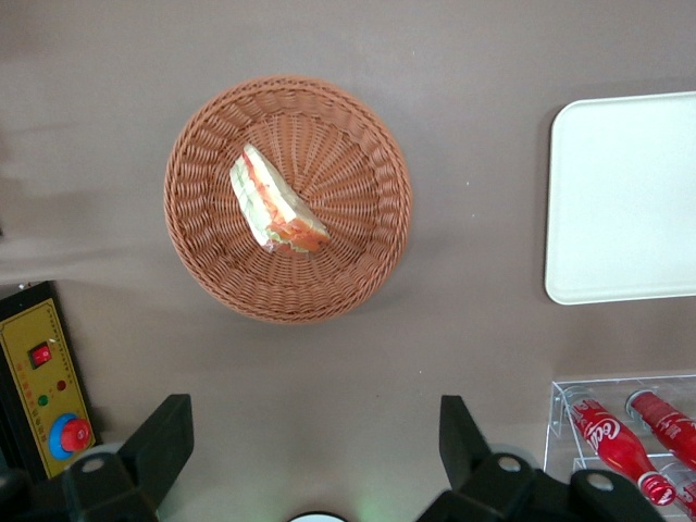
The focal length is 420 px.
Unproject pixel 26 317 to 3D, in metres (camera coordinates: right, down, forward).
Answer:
(-0.403, 0.062, 0.520)

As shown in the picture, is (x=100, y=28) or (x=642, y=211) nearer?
(x=100, y=28)

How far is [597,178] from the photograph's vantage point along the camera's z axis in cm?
54.3

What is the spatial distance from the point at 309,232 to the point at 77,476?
0.370 m

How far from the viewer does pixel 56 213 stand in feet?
1.820

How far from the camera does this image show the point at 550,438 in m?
0.644

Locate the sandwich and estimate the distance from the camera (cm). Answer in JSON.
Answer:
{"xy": [274, 202], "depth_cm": 44.1}

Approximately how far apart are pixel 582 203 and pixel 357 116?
31.9 cm

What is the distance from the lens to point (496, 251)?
1.870ft

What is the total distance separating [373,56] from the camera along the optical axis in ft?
1.662

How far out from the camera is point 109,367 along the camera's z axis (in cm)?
61.2

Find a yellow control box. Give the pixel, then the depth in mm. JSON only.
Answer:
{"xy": [42, 393], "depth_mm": 533}

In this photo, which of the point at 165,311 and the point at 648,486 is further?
the point at 165,311

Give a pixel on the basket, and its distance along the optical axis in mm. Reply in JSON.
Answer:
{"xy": [213, 273], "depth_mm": 531}

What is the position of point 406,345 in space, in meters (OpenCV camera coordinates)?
(0.079, 0.113, 0.605)

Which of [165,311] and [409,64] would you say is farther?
[165,311]

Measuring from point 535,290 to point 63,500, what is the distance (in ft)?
1.923

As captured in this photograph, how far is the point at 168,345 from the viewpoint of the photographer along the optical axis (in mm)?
604

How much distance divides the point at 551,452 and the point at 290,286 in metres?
0.479

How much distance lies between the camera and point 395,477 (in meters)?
0.663
